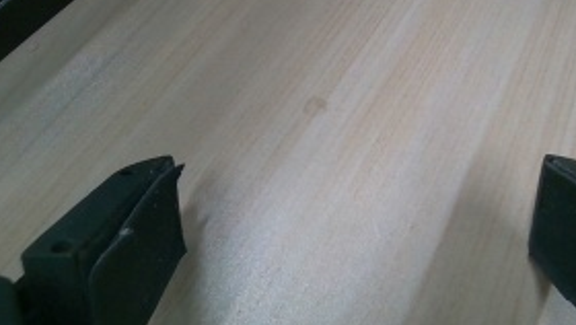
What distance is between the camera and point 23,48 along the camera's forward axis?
13.3 centimetres

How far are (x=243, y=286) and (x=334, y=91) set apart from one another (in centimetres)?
5.7

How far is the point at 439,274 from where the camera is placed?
0.099 m

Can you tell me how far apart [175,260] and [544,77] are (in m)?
0.111

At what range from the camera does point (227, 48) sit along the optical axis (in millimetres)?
131

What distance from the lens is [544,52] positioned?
5.04 inches

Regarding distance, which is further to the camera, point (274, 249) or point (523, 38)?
point (523, 38)

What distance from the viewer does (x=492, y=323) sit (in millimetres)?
94

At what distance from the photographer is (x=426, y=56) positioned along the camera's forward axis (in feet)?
0.421

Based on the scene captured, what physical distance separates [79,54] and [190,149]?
0.048 m

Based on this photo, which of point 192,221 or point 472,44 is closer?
point 192,221

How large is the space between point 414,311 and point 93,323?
0.211 feet

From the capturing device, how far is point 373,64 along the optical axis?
12.7cm

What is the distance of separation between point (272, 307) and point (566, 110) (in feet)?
0.312

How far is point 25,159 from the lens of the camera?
0.117m

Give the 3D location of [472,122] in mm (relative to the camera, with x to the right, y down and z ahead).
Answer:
(50, -11, 118)

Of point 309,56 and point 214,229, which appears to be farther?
point 309,56

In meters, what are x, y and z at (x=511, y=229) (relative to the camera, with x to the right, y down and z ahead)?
(0.053, 0.016, 0.104)

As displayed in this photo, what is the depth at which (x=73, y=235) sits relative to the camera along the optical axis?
6.5cm

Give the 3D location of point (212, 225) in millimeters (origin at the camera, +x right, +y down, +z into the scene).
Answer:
(-18, 15, 107)

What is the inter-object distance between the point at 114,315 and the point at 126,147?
0.058m
